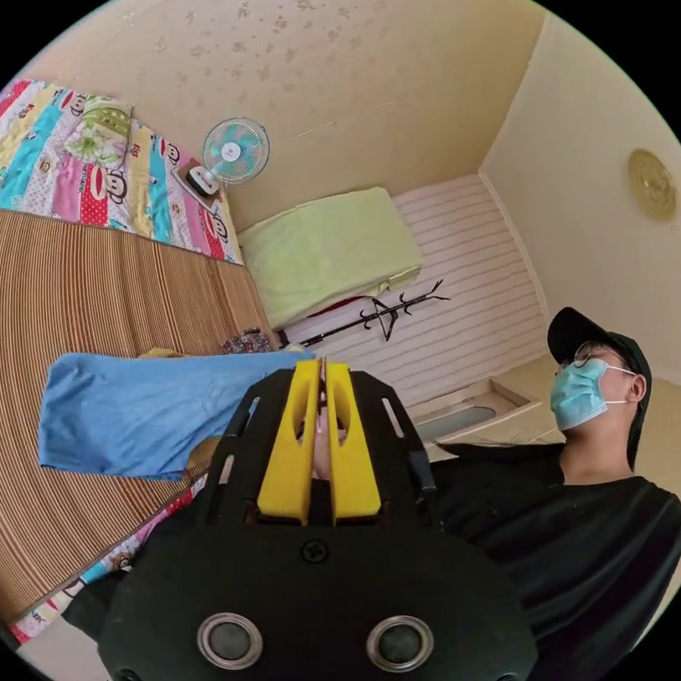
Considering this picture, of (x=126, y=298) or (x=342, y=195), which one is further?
(x=342, y=195)

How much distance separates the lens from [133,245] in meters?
0.596

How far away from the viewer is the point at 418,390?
2.723 meters

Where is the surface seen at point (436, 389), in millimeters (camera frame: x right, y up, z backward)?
(1177, -566, -2696)

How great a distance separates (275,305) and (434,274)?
5.995ft

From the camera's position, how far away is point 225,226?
1274mm

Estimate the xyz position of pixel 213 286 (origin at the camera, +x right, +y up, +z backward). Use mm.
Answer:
(-586, 262, -992)

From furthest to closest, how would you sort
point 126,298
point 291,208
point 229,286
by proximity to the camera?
point 291,208 > point 229,286 > point 126,298

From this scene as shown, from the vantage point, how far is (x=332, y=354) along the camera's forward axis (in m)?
2.700

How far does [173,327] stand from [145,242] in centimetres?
36.1

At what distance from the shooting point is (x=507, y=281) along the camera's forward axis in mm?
2511

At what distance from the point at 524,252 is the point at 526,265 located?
0.542 ft

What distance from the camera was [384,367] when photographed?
8.996 feet

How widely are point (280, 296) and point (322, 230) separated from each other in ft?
2.571

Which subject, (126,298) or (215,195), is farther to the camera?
(215,195)

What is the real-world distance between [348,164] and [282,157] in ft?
2.128

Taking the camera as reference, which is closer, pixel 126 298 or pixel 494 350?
pixel 126 298

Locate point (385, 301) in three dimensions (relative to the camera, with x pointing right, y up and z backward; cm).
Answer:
(50.8, 44.6, -262.1)

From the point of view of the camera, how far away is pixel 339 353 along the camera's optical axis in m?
2.768

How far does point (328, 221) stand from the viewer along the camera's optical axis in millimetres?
2233

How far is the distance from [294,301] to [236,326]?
126.1 cm

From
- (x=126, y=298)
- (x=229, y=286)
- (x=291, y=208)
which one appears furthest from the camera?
(x=291, y=208)

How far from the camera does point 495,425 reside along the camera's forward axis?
1584 mm
